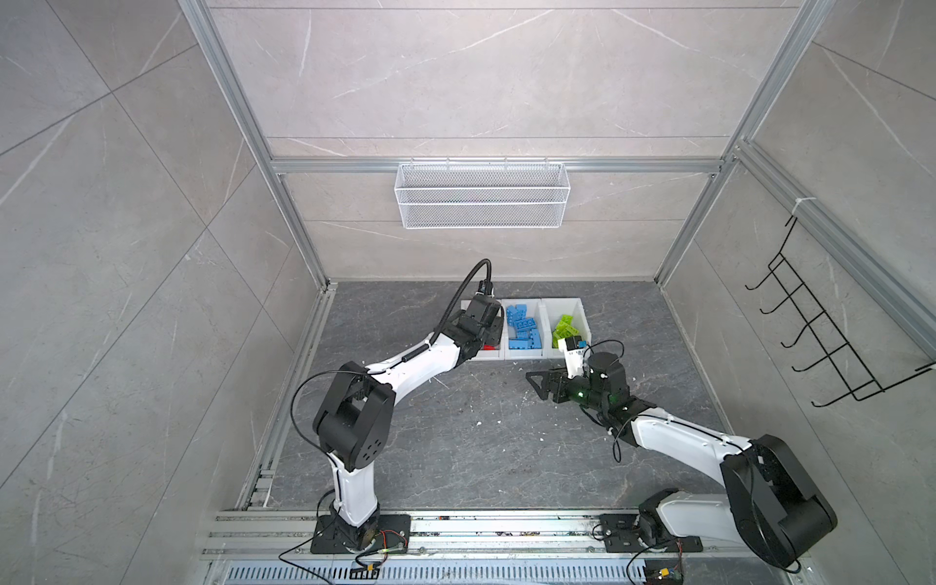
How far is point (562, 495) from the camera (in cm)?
80.7
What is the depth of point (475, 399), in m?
0.95
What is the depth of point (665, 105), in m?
0.84
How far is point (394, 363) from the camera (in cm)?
55.0
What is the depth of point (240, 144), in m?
0.85
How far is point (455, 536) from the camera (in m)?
0.76
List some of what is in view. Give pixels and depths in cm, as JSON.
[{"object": "white wire mesh basket", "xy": [540, 203], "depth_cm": 89.6}]
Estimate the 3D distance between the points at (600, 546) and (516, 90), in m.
1.01
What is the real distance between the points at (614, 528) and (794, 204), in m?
0.76
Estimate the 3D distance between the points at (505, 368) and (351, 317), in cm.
51.7
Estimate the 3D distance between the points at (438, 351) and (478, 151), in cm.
57.7
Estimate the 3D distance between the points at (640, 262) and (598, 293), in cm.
18.6
